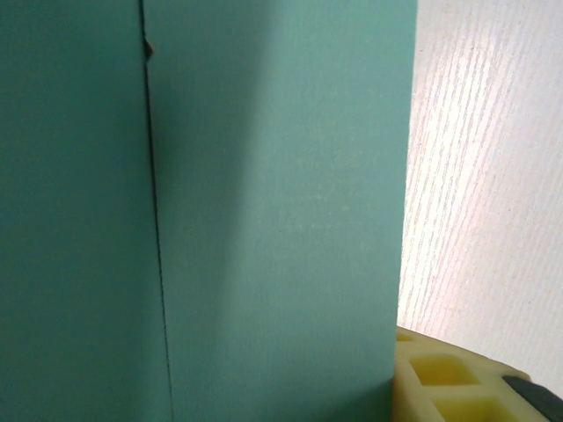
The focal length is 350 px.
the spot at pixel (394, 385) camera depth ... 6.1cm
camera range to the spot at pixel (440, 201) ... 15.7cm
deeper object, the spot at pixel (375, 405) vs the spot at pixel (478, 202) ... The spot at pixel (478, 202)
the spot at pixel (545, 264) z distance from camera ... 16.3cm
the spot at pixel (427, 145) depth ... 15.3cm
